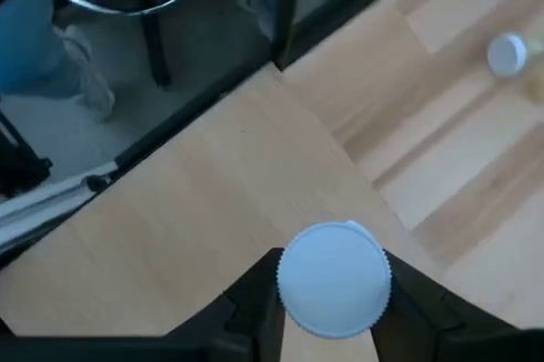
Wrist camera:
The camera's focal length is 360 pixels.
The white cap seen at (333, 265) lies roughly 2.6 cm from the fingertips.
